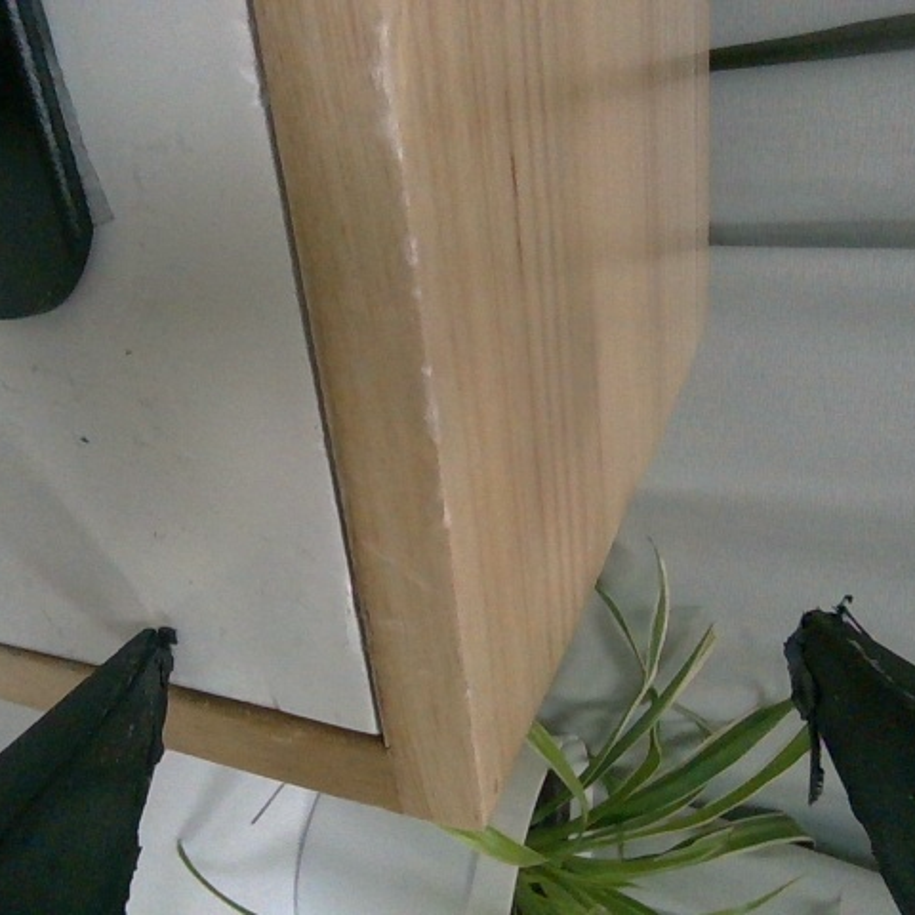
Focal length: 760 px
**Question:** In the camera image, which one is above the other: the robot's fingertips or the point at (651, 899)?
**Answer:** The robot's fingertips

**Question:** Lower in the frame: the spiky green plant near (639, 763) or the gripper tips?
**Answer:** The spiky green plant near (639, 763)

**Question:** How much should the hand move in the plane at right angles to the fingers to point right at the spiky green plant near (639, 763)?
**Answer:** Right: 14.0 centimeters, down: 31.1 centimeters

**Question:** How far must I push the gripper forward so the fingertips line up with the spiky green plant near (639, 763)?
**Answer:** ~22.7 centimeters

